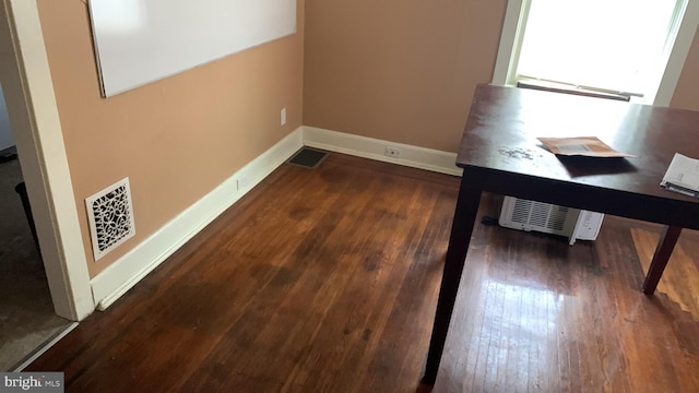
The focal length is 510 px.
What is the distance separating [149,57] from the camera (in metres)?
2.02

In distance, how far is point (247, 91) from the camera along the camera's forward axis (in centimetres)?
284

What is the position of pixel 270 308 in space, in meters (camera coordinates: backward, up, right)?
(-2.11, -0.46, -0.33)

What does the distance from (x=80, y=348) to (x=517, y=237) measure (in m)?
2.11

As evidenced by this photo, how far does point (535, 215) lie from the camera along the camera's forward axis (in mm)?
2752

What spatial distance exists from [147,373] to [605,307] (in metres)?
1.90

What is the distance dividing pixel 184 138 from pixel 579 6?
2304 mm

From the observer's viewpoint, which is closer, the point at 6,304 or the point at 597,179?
the point at 597,179

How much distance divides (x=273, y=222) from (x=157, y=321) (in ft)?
2.87

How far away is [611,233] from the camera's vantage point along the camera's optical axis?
285 centimetres

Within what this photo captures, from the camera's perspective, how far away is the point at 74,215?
1.83m

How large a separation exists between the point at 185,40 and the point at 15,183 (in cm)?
150

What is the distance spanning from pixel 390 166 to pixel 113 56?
2014 mm

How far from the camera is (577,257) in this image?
261 cm

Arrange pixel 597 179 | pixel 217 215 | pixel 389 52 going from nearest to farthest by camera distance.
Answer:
1. pixel 597 179
2. pixel 217 215
3. pixel 389 52

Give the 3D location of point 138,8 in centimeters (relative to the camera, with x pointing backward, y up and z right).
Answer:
(-191, 71, -79)

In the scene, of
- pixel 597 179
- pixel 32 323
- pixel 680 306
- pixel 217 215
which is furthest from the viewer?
pixel 217 215

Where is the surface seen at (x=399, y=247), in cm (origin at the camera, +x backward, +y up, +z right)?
(-259, -26, 25)

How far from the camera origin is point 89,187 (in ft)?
6.19

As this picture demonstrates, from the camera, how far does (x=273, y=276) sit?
2297 millimetres

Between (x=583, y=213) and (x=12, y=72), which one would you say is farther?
(x=583, y=213)

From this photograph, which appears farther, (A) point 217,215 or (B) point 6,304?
(A) point 217,215

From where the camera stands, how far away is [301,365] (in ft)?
6.06
